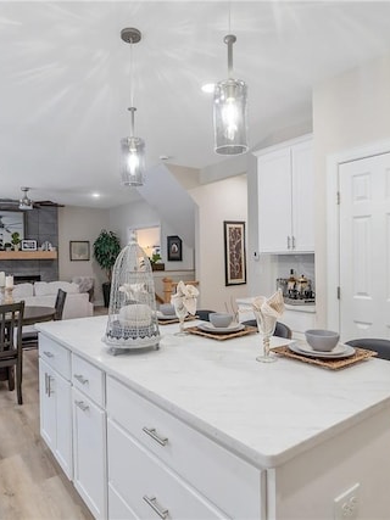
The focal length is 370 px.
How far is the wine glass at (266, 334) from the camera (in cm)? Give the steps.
Opposite edges: (260, 309), (263, 362)
Real size ≈ 21.6 cm
Size in pixels = sqrt((263 - 260)^2 + (362 - 309)^2) = 53 px
Depth = focal length * real size / size in pixels = 370 * 21.6 / 53 = 150.8 cm
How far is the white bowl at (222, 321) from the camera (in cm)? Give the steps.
Opposite edges: (209, 319), (233, 320)
Real size ≈ 13.3 cm
Size in pixels = sqrt((233 - 209)^2 + (320 - 319)^2) = 24 px
Depth = focal length * real size / size in pixels = 370 * 13.3 / 24 = 205.0 cm
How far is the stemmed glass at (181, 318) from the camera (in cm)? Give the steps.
Opposite edges: (176, 296), (183, 336)
Real size ≈ 21.3 cm
Size in pixels = sqrt((183 - 176)^2 + (336 - 296)^2) = 41 px
Depth = focal length * real size / size in pixels = 370 * 21.3 / 41 = 192.2 cm
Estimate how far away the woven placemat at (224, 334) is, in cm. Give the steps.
Opposite edges: (184, 332), (254, 333)
Real size ≈ 37.3 cm
Size in pixels = sqrt((254 - 184)^2 + (333 - 332)^2) = 70 px
Depth = focal length * real size / size in pixels = 370 * 37.3 / 70 = 197.2 cm
